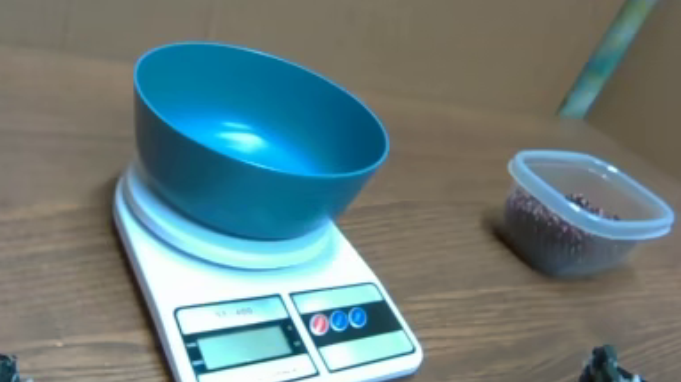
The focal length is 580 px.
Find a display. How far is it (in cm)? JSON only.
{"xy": [251, 345], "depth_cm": 30.7}
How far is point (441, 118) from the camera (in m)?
0.797
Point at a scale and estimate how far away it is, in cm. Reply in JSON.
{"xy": [278, 318], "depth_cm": 32.8}
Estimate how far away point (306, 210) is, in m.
0.331
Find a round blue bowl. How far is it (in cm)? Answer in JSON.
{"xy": [262, 141], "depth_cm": 44.6}
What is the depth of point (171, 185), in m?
0.326
